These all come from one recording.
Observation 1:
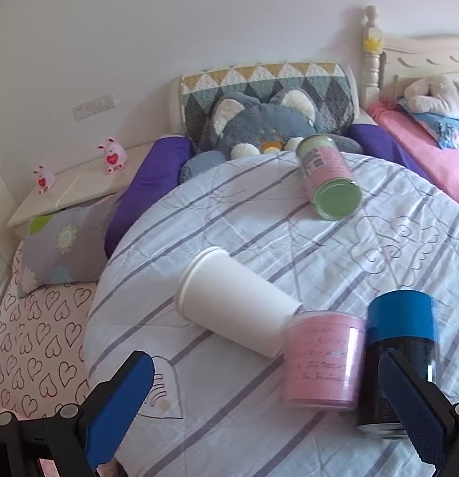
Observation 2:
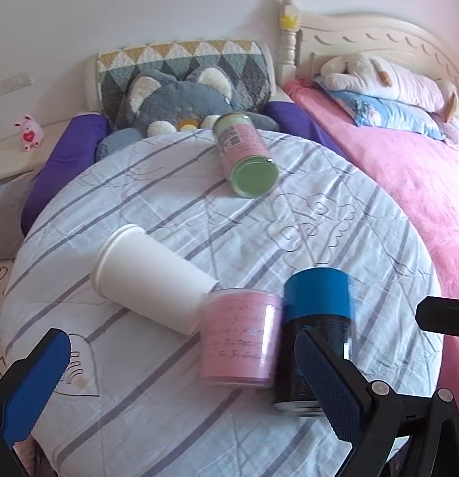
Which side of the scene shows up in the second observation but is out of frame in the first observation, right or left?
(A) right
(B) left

(A)

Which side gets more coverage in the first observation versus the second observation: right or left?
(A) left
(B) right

(A)

